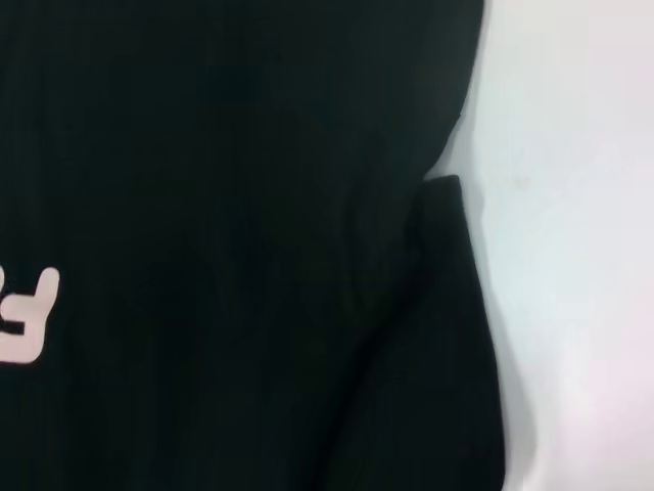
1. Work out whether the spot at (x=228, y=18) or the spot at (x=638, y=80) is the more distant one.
the spot at (x=228, y=18)
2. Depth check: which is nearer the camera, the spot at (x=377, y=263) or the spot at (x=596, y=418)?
the spot at (x=596, y=418)
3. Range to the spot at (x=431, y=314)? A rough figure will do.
232 millimetres
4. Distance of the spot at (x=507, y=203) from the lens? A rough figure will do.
237 millimetres
